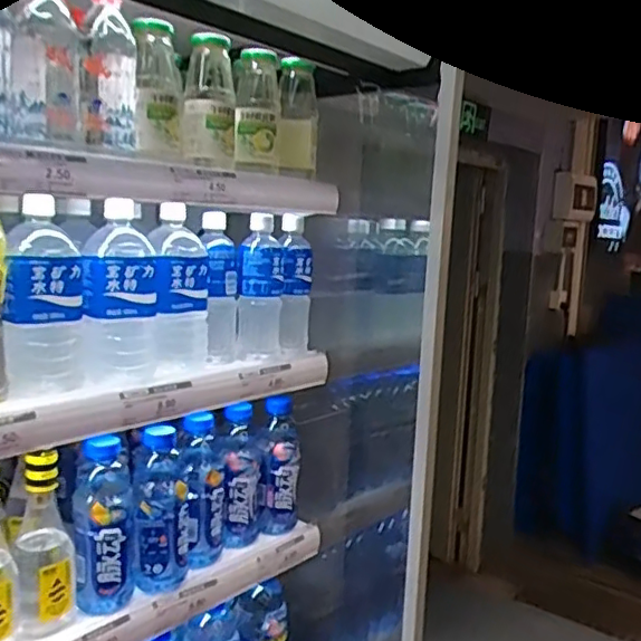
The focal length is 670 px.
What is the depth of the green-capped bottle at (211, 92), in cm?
82.6
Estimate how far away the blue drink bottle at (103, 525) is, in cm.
81.2
